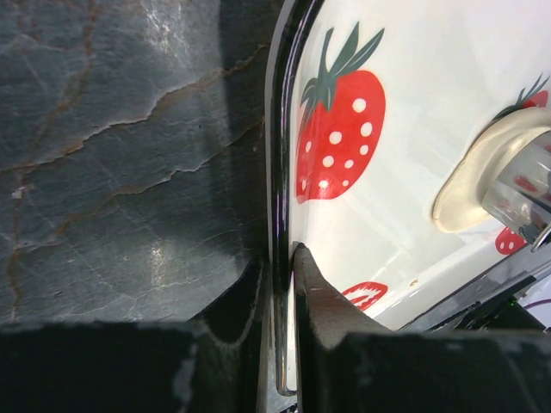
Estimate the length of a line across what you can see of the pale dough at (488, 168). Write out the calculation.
Physical span: about 8.1 cm
Edge pixels: (443, 231), (534, 107)
Span in pixels = sqrt((534 - 443)^2 + (231 - 107)^2) = 154 px
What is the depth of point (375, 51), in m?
0.112
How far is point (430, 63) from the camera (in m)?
0.129
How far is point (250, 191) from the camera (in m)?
0.123
